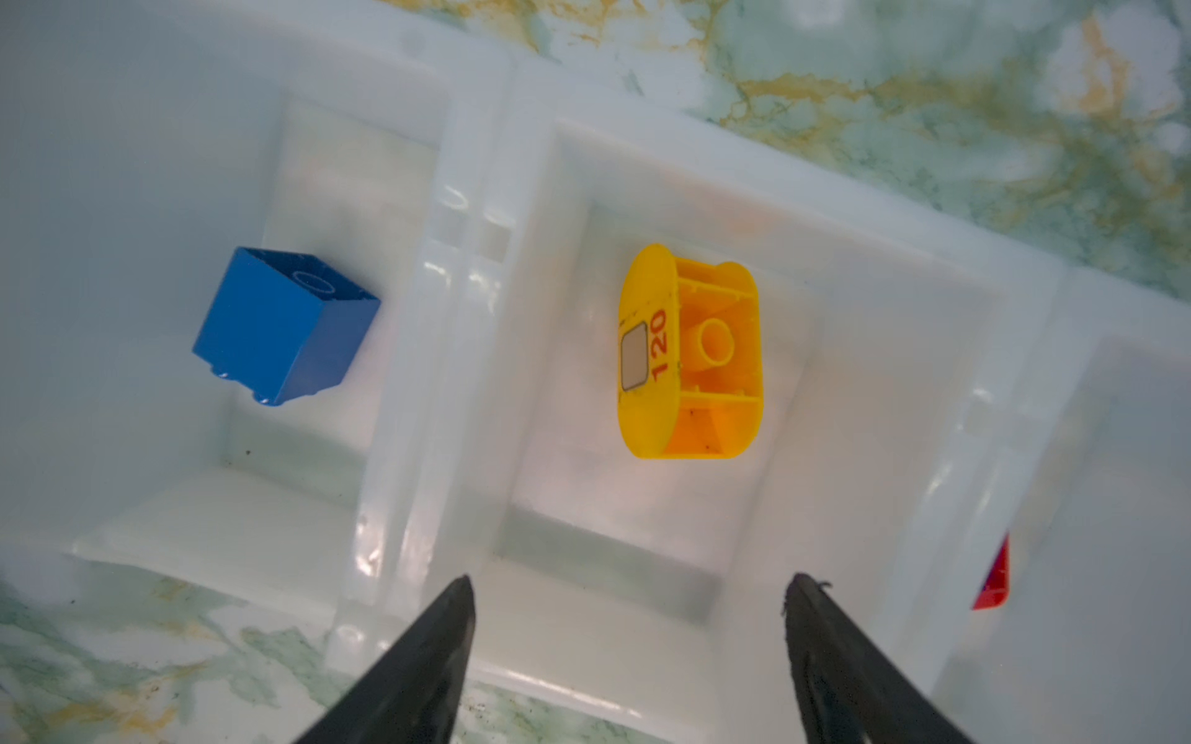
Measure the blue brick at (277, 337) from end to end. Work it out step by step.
True span ≈ 5.1 cm
Edge pixels: (251, 390), (317, 258)
Span in the image = sqrt((317 - 251)^2 + (390 - 258)^2) = 148 px
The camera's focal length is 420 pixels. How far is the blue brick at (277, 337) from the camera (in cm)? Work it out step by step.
Distance = focal length * true span / span in the image = 420 * 5.1 / 148 = 14.5 cm
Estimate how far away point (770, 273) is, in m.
0.159
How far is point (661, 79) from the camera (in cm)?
15.5
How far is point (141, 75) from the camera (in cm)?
11.4
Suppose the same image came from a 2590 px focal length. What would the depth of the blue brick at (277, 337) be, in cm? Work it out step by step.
Distance = focal length * true span / span in the image = 2590 * 5.1 / 148 = 89.2 cm
